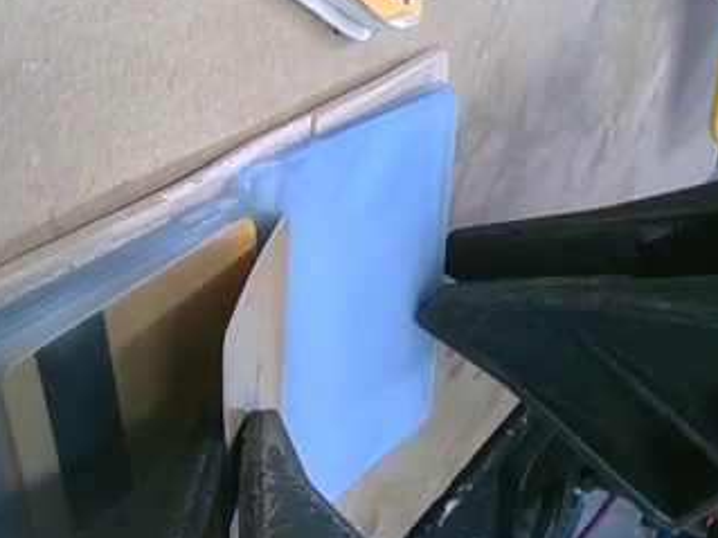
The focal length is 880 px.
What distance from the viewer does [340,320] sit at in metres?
0.19

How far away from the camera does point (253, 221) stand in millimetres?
156

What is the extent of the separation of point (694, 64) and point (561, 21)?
0.21 meters

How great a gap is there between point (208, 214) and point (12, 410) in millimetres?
48

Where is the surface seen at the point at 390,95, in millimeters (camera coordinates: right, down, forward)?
(7, -39, 197)

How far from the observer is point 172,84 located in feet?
0.46

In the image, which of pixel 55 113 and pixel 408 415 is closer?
pixel 55 113

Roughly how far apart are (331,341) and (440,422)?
0.11 meters

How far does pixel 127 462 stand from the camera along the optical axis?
0.14 metres

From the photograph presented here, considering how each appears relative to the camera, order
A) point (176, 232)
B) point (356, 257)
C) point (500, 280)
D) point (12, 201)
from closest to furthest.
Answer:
point (12, 201)
point (176, 232)
point (356, 257)
point (500, 280)

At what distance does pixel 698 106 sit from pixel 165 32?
0.44 metres

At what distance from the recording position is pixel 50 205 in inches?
4.86

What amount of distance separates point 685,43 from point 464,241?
26.0cm

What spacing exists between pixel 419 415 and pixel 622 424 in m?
0.06

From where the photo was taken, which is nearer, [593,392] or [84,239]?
[84,239]

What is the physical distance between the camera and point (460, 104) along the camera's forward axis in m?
0.23

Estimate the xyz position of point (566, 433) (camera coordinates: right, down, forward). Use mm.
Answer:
(51, 41, 223)

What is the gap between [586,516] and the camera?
0.51 m

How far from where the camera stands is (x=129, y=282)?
0.13 meters

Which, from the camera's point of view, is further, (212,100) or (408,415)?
(408,415)

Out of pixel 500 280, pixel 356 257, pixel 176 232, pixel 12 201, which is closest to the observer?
pixel 12 201

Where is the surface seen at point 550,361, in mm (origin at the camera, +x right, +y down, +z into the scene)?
(46, 22, 217)

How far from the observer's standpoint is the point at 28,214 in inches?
4.74
